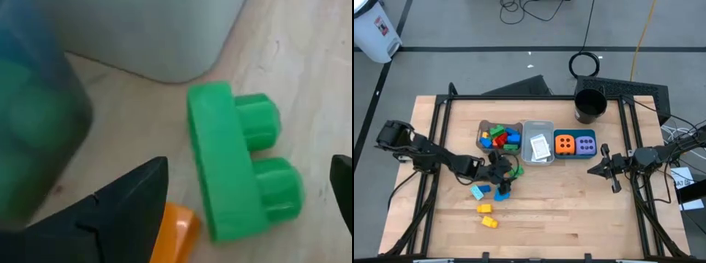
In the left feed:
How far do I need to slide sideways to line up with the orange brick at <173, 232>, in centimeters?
2.9 left
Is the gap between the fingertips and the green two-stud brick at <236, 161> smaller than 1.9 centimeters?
yes
